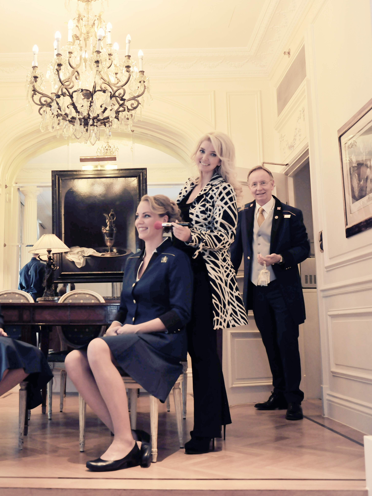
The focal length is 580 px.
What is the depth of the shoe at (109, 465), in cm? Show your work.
Edges: (87, 461), (152, 454)
Physical size parallel to the image plane ~ 29.7 cm
Size in pixels = sqrt((152 - 87)**2 + (461 - 454)**2) = 65 px
Depth = focal length * physical size / size in pixels = 580 * 29.7 / 65 = 265.0 cm
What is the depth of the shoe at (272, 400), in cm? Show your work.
Edges: (254, 405), (287, 403)
Physical size parallel to the image plane ~ 26.5 cm
Size in pixels = sqrt((287 - 254)**2 + (405 - 403)**2) = 33 px
Depth = focal length * physical size / size in pixels = 580 * 26.5 / 33 = 465.8 cm
